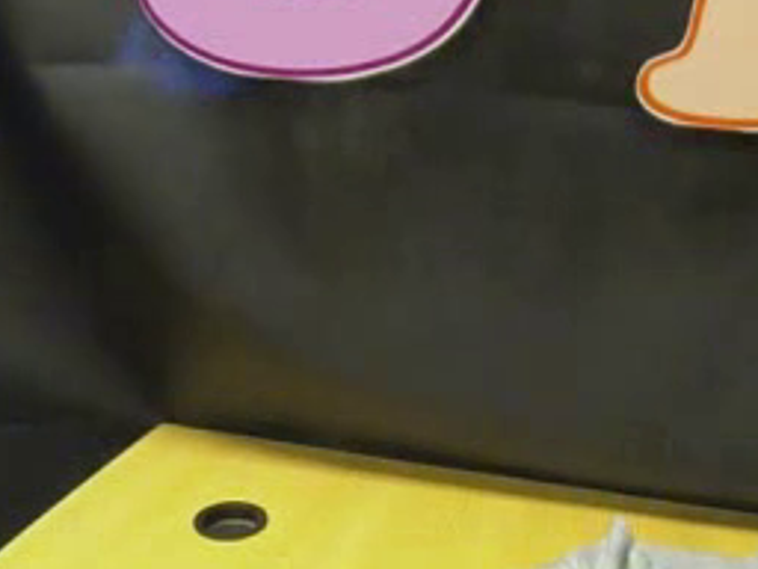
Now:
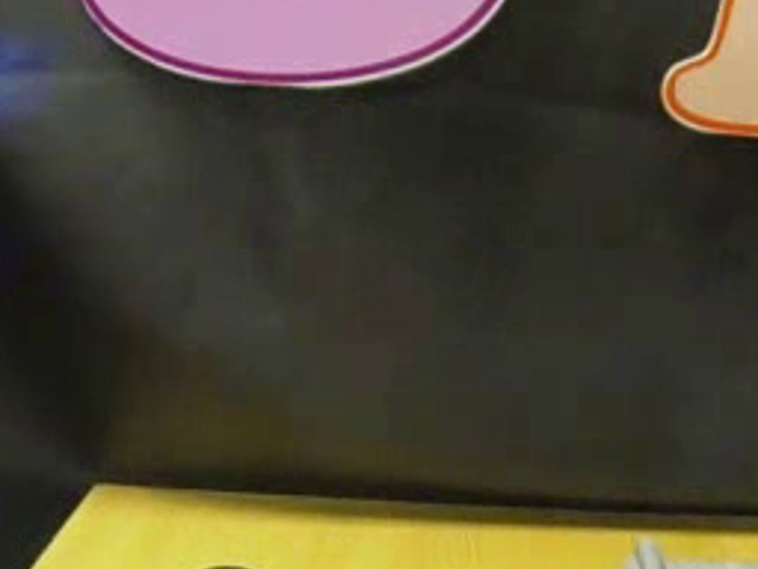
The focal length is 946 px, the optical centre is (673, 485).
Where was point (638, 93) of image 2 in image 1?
[616, 87]
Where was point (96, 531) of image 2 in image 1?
[143, 462]
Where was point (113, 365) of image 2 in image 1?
[171, 320]
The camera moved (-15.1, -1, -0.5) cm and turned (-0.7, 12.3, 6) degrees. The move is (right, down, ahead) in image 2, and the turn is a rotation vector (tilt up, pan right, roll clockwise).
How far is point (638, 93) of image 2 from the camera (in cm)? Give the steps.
In image 1: (616, 87)
Lens distortion: too large to triangulate
Depth ≈ 51.7 cm
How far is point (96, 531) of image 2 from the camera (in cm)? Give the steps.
In image 1: (143, 462)
Lens distortion: too large to triangulate
Depth ≈ 54.8 cm
